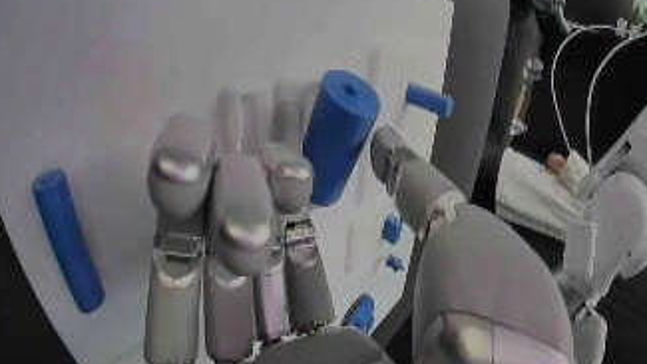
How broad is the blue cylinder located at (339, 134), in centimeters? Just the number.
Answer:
3.0
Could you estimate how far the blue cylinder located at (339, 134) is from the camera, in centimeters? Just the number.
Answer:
13.2
